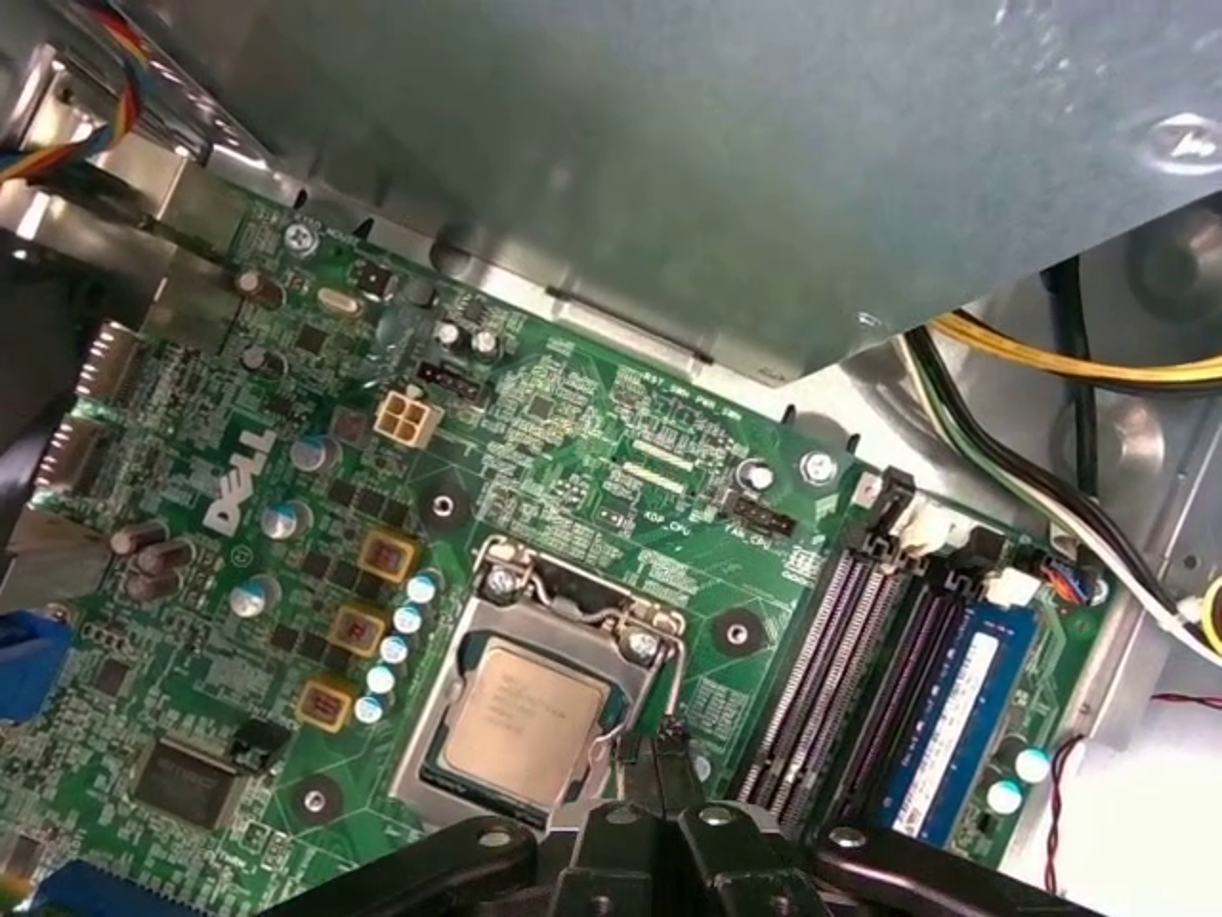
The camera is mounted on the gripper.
The real-world width of the cpu is close to 1.2 inches.
The real-world distance between the blue memory module located at (965, 709) and the green motherboard located at (575, 449) is approximately 4.0 inches.
